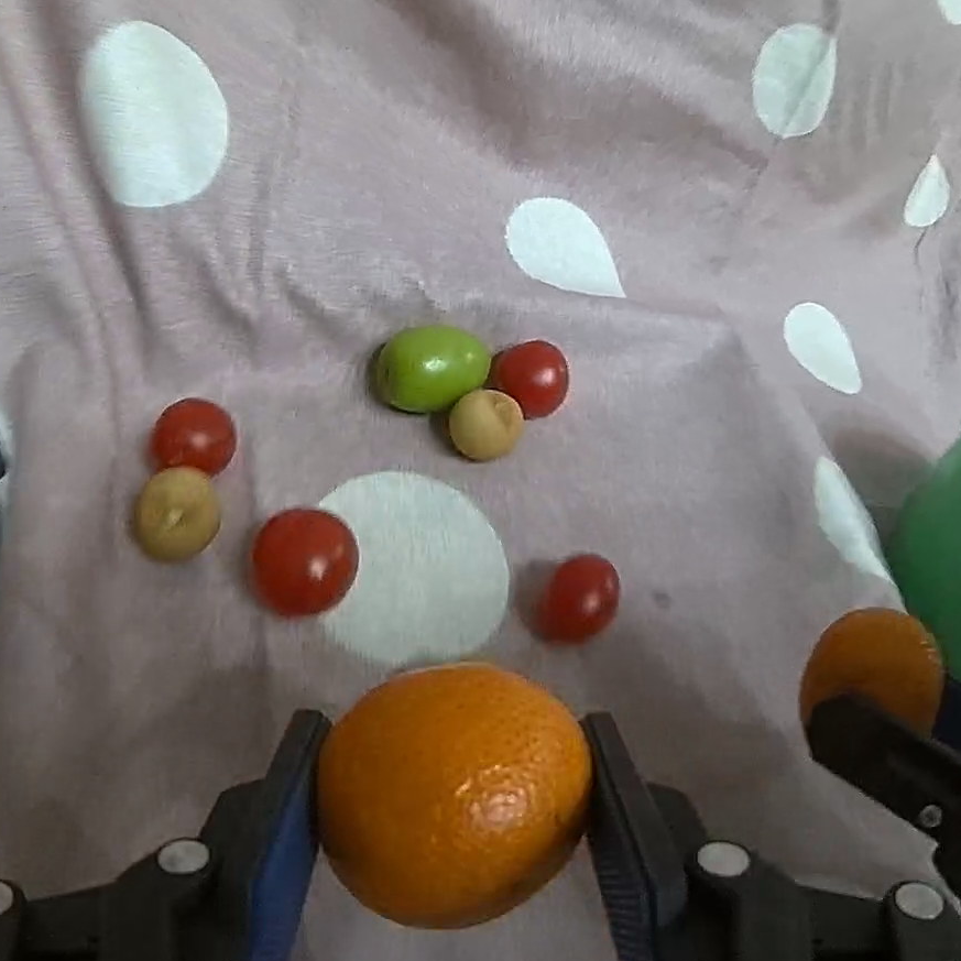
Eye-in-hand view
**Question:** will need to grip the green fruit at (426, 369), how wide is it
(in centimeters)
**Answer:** 4.2 cm, roughly.

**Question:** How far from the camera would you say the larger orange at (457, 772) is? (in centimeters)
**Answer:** The camera is 9.2 cm from the larger orange at (457, 772).

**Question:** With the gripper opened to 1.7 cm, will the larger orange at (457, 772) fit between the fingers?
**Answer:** nope

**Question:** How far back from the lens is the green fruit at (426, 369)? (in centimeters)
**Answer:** About 23.0 cm.

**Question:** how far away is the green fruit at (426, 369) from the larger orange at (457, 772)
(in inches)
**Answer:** Roughly 6.6 in.

